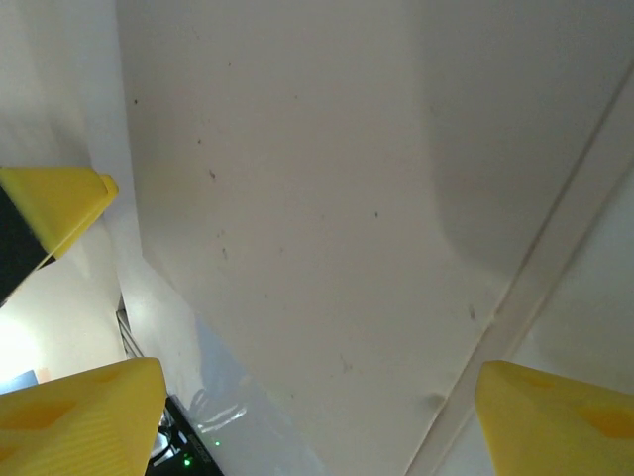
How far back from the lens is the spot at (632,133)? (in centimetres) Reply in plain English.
The z-distance from the camera to the spot at (632,133) is 6.9 centimetres.

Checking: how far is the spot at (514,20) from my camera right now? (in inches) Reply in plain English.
The spot at (514,20) is at a depth of 3.1 inches.

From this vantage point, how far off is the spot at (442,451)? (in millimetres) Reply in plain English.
The spot at (442,451) appears at a camera distance of 128 millimetres.

